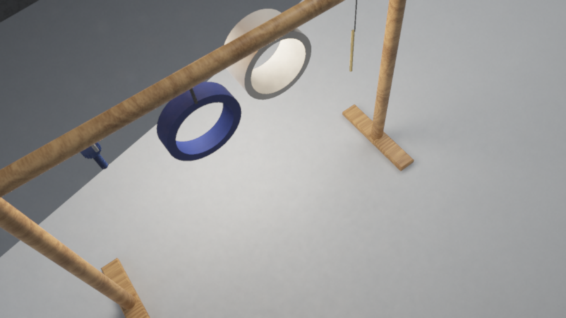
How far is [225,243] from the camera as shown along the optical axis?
0.76 meters

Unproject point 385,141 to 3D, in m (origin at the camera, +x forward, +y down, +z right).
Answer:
(0.827, -0.031, 0.183)

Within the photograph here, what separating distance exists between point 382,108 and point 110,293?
0.50m

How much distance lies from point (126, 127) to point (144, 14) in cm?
71.5

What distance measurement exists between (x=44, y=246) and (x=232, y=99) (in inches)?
10.03

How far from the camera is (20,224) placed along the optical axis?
44.7cm

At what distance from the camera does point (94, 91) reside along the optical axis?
2.11 metres

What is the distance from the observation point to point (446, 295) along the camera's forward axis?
0.69 meters

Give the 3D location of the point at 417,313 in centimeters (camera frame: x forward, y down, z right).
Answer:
(68.0, 22.9, 19.8)

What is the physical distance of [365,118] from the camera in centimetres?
85.7

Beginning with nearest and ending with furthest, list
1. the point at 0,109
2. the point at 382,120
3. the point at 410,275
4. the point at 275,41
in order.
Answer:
the point at 275,41, the point at 410,275, the point at 382,120, the point at 0,109

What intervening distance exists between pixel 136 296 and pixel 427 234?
472mm

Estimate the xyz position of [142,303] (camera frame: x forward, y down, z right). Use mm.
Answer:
(717, 225, -219)

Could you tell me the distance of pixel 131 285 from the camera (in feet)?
2.39

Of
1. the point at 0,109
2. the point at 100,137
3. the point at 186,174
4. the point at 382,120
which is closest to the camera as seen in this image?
the point at 100,137

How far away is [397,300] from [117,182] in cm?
52.8

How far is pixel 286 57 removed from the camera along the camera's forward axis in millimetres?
575

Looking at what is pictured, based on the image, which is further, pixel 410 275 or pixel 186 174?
pixel 186 174

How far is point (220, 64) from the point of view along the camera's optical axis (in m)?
0.46

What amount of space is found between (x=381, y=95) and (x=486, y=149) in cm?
23.7

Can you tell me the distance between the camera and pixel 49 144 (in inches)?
16.40

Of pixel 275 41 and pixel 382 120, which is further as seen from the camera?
pixel 382 120
